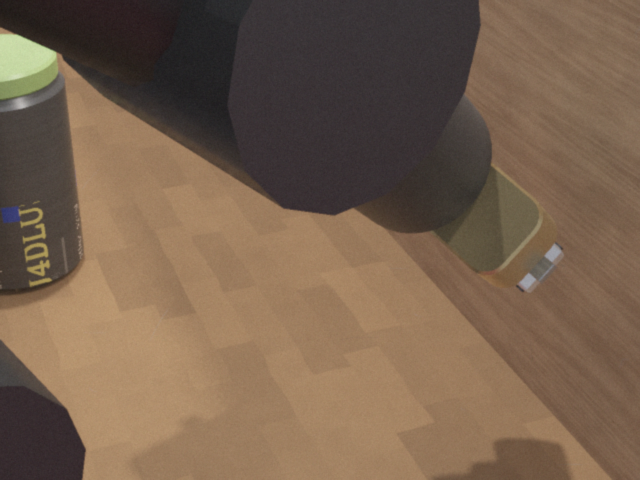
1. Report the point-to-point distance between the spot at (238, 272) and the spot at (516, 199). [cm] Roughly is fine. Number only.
35
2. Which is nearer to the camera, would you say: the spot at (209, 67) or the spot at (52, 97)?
spot at (209, 67)
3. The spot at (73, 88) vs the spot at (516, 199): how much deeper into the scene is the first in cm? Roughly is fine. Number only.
60
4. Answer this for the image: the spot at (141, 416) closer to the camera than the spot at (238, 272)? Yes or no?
Yes.
